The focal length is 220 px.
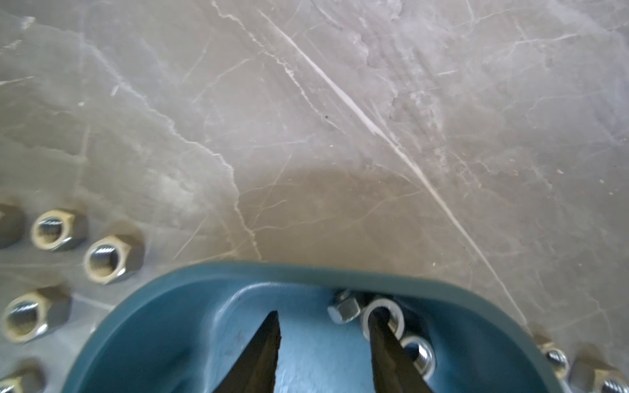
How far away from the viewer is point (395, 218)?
0.475 ft

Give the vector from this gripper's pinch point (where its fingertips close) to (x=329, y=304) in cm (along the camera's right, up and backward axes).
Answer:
(0.4, -0.8, -3.5)

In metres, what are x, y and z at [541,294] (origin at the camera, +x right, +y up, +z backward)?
(0.140, -0.058, -0.140)

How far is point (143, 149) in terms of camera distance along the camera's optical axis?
14.7cm

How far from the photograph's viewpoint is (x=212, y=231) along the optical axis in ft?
0.46

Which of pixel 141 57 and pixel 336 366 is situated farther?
pixel 141 57

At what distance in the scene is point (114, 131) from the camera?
0.15 meters

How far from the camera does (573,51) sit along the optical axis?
167 millimetres

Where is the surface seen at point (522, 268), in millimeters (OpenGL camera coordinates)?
(129, -42, -142)

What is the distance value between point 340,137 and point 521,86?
0.452 ft

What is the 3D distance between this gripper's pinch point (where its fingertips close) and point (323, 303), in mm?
38

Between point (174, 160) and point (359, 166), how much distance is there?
0.12m

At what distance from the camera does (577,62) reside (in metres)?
0.17

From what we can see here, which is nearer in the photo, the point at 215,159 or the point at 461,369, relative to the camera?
the point at 461,369

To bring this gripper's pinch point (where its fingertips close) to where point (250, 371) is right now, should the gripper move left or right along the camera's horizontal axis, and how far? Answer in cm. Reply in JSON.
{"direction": "left", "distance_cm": 2.1}

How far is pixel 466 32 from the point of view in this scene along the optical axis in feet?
0.55

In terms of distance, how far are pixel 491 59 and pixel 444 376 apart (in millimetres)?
200

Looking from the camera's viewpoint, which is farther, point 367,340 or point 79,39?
point 79,39

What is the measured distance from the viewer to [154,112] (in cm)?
15.1

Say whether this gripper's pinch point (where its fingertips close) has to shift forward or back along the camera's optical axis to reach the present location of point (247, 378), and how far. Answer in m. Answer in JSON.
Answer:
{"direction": "back", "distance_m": 0.034}

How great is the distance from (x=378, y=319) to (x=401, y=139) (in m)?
0.11

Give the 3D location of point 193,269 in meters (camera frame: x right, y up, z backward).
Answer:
(-0.044, -0.023, -0.076)

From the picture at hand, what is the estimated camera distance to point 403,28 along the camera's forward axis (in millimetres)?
165

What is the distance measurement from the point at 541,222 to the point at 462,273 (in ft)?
0.21

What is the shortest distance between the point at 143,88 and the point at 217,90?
0.05m
